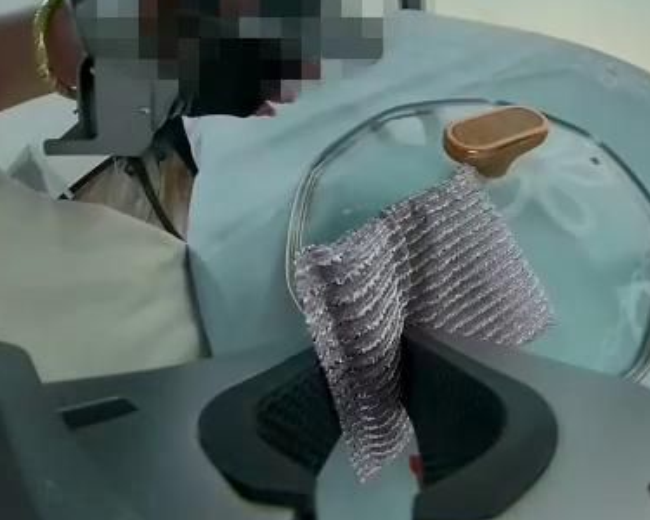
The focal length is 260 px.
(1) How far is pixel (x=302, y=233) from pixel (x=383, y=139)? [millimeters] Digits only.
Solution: 132
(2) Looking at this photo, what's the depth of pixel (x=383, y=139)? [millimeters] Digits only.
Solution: 245
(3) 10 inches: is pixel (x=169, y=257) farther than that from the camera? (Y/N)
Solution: N
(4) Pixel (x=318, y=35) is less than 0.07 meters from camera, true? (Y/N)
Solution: N
